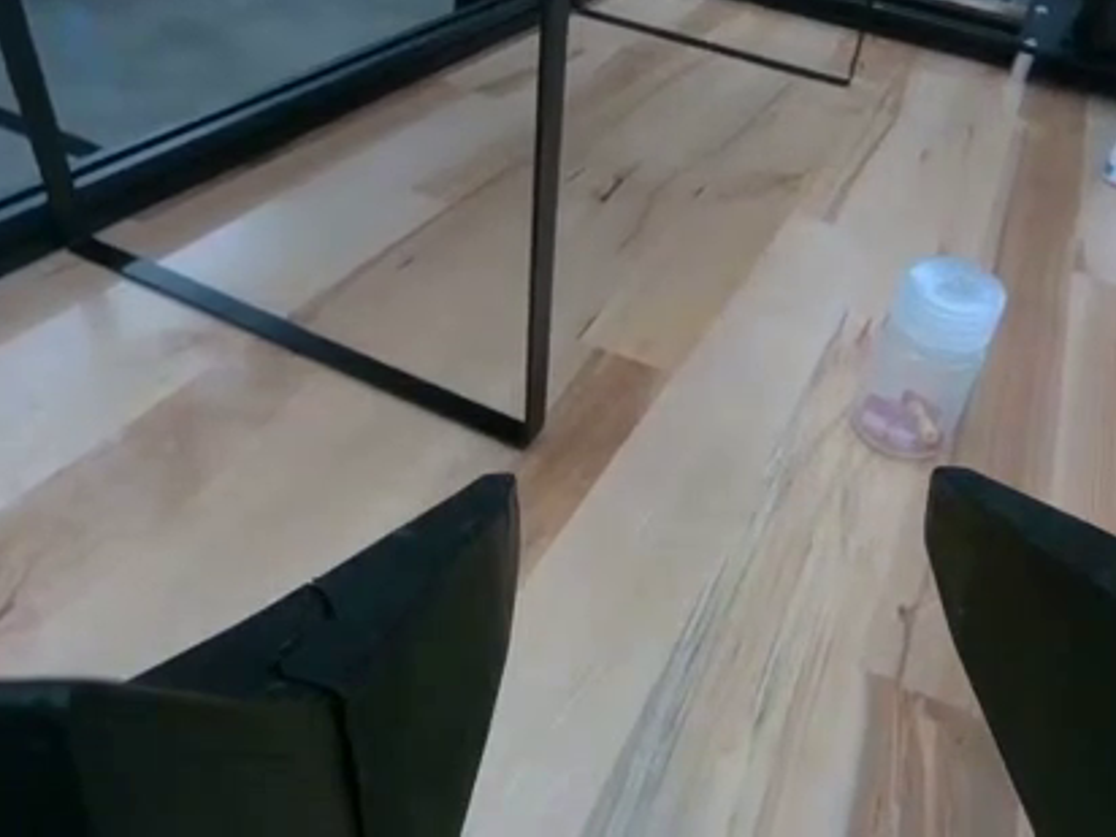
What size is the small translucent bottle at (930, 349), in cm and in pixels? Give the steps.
Real span: about 6.9 cm
Endpoints: (887, 453), (968, 261)
Span in the image = sqrt((968 - 887)^2 + (453 - 261)^2) = 208 px
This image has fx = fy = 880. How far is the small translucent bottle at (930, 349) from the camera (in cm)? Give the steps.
Distance from the camera = focal length * real span / span in the image = 880 * 6.9 / 208 = 29.2 cm
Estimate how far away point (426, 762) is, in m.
0.075
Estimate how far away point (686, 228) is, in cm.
40.2
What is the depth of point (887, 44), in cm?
66.7
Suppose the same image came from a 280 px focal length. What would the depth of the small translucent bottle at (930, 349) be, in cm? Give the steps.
Distance from the camera = focal length * real span / span in the image = 280 * 6.9 / 208 = 9.3 cm
